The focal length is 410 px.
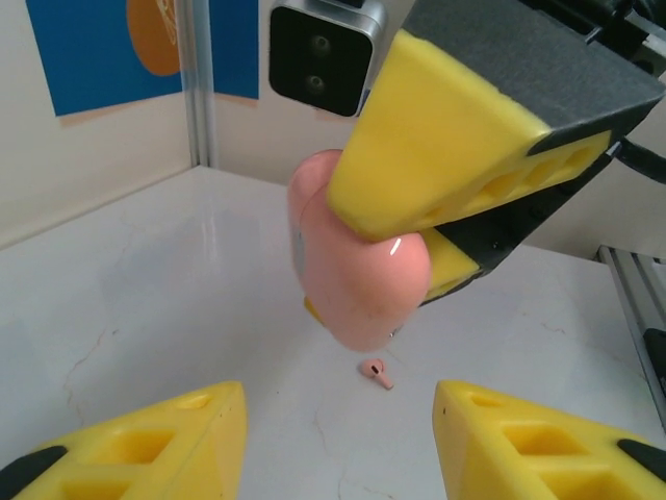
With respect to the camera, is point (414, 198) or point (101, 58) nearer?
point (414, 198)

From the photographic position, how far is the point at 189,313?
1.374ft

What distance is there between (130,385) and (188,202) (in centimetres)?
36.2

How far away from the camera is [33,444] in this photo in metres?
0.28

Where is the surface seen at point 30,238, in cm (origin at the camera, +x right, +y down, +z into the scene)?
(-40.6, -1.5, 54.2)

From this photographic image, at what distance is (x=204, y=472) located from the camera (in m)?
0.07

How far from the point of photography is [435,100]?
77 mm

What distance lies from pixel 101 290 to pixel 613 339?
551 mm

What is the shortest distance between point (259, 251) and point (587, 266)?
1.477ft

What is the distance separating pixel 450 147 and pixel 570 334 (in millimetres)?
440

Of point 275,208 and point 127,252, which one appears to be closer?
point 127,252

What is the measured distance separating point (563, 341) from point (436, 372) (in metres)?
0.16

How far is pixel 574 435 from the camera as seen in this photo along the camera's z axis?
66 millimetres

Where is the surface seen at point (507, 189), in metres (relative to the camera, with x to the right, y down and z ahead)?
(0.037, -0.013, 0.086)

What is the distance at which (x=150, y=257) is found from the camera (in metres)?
0.50

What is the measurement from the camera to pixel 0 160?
0.49m

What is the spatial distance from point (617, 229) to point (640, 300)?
150 millimetres

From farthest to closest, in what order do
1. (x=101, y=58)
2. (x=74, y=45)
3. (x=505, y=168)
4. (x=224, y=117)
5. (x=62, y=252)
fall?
(x=224, y=117) > (x=101, y=58) > (x=74, y=45) > (x=62, y=252) > (x=505, y=168)

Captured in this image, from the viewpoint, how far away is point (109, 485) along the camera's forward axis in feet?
0.18

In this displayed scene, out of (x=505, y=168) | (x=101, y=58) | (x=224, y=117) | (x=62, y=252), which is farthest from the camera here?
(x=224, y=117)

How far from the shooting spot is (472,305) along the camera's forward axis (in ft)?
1.53

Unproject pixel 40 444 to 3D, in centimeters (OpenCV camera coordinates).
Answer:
(-20.7, 13.7, 28.5)

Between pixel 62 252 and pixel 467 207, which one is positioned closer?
pixel 467 207
